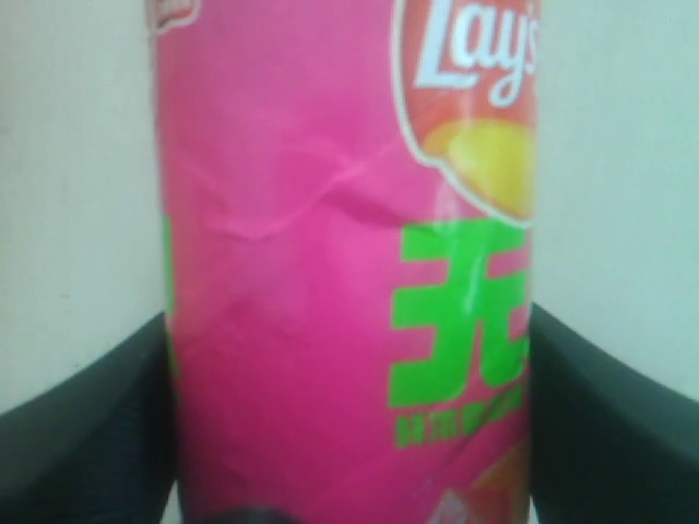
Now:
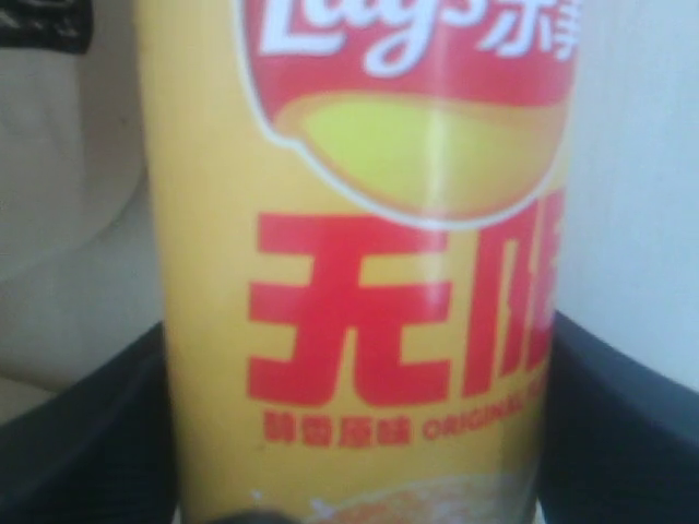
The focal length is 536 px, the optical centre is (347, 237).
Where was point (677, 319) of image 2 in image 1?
[126, 220]
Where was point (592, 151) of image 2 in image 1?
[53, 91]
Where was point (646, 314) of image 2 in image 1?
[104, 218]
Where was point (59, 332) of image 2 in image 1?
out of view
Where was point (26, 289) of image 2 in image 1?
out of view
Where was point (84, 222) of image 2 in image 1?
out of view
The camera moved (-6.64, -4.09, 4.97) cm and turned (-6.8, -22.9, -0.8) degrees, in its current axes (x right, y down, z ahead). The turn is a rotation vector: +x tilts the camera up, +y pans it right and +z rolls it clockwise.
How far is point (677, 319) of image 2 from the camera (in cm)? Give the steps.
Match in image 1: (126, 220)
Lens distortion: small
With the camera's turn undone = (126, 220) rotated by (6.8, 22.9, 0.8) degrees = (351, 157)
Parallax in x = 351 − 677 = -326 px
Pixels from centre = 351 − 347 = 4 px
Depth = (focal length × move right − pixels from centre × move ahead) / parallax = (536 × (-6.64) − 4 × 4.97) / (-326) = (-3559.04 − 19.88) / (-326) = -3578.92 / (-326) = 11.0 cm
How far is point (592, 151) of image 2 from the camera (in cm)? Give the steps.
Match in image 1: (53, 91)
Lens distortion: small
With the camera's turn undone = (53, 91) rotated by (6.8, 22.9, 0.8) degrees = (289, 40)
Parallax in x = 289 − 592 = -303 px
Pixels from centre = 289 − 347 = -58 px
Depth = (focal length × move right − pixels from centre × move ahead) / parallax = (536 × (-6.64) − (-58) × 4.97) / (-303) = (-3559.04 − (-288.26)) / (-303) = -3270.78 / (-303) = 10.8 cm
